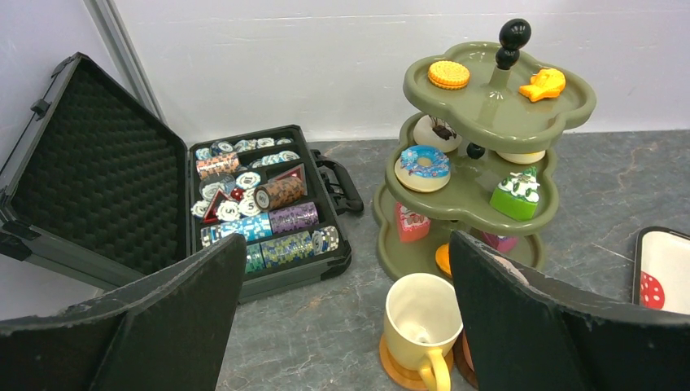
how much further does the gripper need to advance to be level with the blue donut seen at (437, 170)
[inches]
8.5 inches.
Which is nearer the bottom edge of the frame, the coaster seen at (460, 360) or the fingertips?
The coaster seen at (460, 360).
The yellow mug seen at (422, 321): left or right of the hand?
Right.
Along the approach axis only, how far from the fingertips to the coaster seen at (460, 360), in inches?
1.2 inches.
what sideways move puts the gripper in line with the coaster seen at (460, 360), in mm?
132 millimeters right.
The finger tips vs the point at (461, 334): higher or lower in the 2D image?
Higher.
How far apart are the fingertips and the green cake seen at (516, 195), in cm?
31.1 centimeters.
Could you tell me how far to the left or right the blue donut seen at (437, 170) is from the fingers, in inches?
4.3 inches right.
